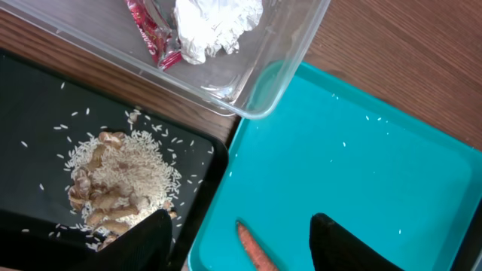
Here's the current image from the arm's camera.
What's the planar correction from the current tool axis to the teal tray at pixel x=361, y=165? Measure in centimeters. To center the teal tray at pixel x=361, y=165 on the tool axis, the gripper moves 16.8 cm to the right and 11.5 cm down.
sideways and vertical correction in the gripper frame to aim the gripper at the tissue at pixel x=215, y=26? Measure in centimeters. To line the gripper up with the tissue at pixel x=215, y=26 in its own frame, it should move 2.6 cm to the left and 6.3 cm up.
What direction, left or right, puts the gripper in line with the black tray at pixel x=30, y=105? In the photo, the black tray at pixel x=30, y=105 is found to the left of the gripper.
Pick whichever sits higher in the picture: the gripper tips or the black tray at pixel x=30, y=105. In the picture, the black tray at pixel x=30, y=105 appears higher than the gripper tips.
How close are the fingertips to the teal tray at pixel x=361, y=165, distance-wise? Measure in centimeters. Distance from the claw tips to the teal tray at pixel x=361, y=165 is estimated at 29.9 cm.
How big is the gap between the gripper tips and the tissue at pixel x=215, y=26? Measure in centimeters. The tissue at pixel x=215, y=26 is located 20.8 cm from the end effector's fingertips.
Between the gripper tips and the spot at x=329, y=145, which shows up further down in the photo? The gripper tips are further down in the photo.
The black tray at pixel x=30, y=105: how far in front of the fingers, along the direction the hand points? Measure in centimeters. The along-axis distance from the fingertips to the black tray at pixel x=30, y=105 works out to 15.9 cm.
